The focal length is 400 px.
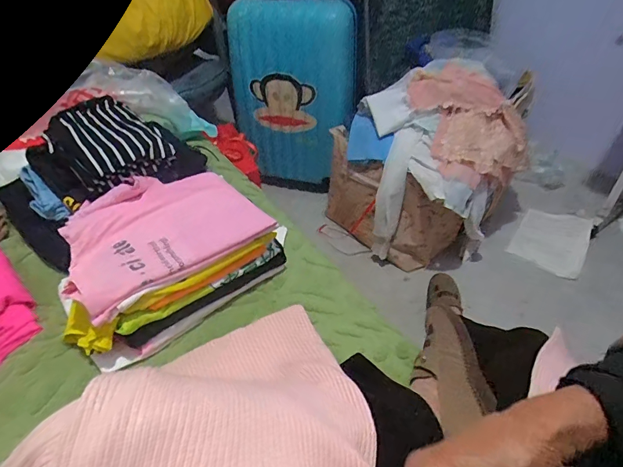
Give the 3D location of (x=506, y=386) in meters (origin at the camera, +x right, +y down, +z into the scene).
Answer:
(0.289, 0.228, 0.594)

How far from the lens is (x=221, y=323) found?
1.879 feet

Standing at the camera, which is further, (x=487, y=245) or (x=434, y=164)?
(x=487, y=245)

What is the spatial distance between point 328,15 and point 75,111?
0.674 meters

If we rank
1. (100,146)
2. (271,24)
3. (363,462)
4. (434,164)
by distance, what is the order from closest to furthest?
(363,462), (100,146), (434,164), (271,24)

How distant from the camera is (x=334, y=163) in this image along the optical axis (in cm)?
120.8

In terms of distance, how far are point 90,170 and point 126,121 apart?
0.140 m

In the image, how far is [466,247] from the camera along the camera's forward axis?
3.891 ft

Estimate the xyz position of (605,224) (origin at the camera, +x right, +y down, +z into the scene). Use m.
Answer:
(0.972, -0.030, 1.325)

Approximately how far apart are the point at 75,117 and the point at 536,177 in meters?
1.391

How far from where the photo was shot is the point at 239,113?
1.416 metres

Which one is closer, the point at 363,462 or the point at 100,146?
the point at 363,462

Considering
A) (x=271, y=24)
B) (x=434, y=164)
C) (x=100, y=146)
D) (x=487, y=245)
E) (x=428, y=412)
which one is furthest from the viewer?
(x=487, y=245)

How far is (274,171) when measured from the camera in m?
1.513

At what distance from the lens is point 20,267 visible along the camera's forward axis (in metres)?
0.667

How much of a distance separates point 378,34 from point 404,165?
607 mm

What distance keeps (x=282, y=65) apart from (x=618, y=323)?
1.253 meters

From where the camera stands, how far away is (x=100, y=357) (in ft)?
1.737

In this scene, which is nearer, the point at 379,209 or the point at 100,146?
the point at 100,146

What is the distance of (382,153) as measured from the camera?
1.044m

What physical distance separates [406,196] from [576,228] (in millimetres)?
672

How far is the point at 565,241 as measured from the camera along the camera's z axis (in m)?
1.300

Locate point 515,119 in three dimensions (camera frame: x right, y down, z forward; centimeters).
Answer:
(57.0, -31.9, 112.1)
